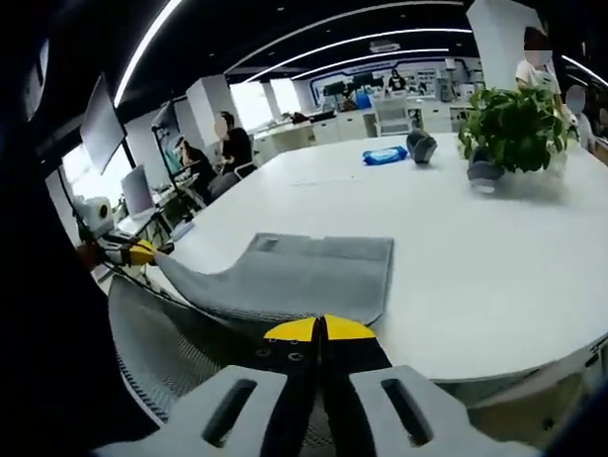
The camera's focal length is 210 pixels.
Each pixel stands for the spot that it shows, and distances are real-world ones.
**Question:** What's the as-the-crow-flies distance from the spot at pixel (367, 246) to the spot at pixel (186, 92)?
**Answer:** 5399 mm.

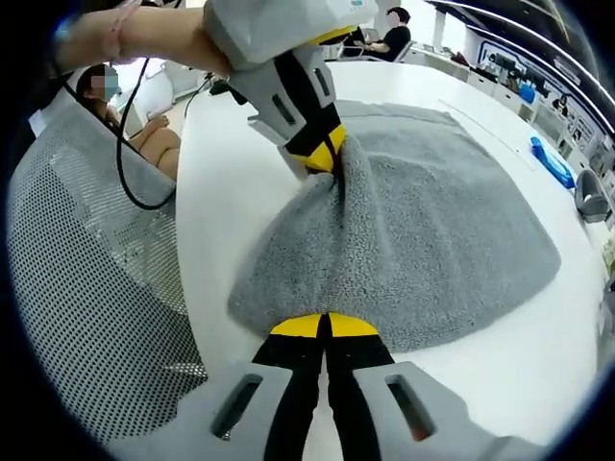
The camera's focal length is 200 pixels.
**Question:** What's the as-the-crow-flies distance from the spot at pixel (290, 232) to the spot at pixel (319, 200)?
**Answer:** 38 mm.

